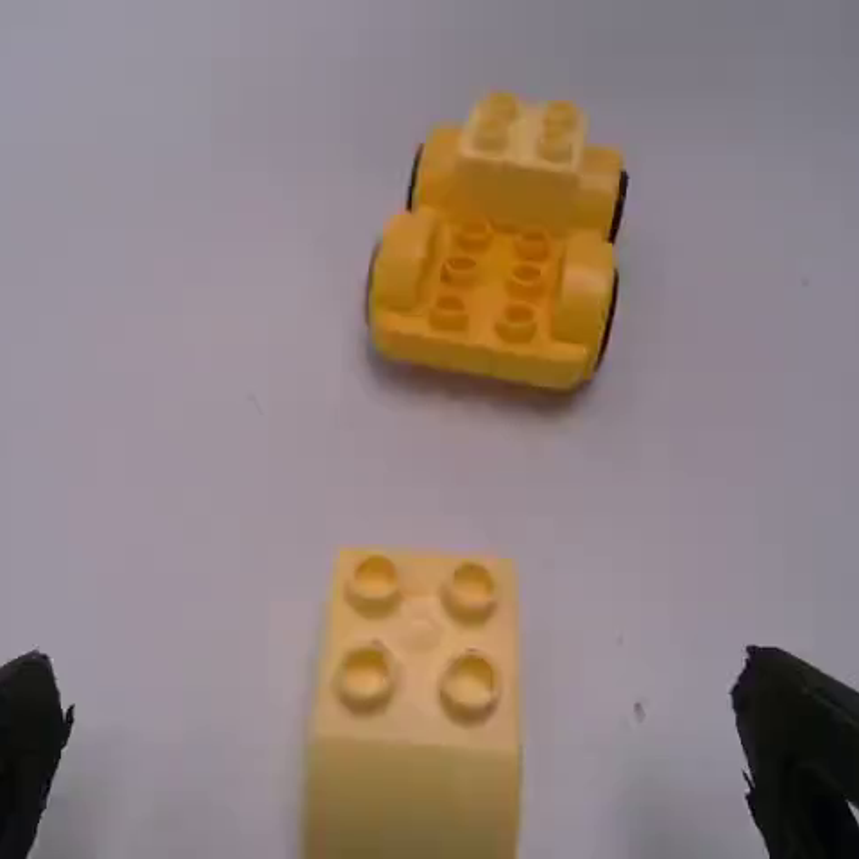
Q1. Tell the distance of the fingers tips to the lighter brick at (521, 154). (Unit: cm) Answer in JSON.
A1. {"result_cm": 13.8}

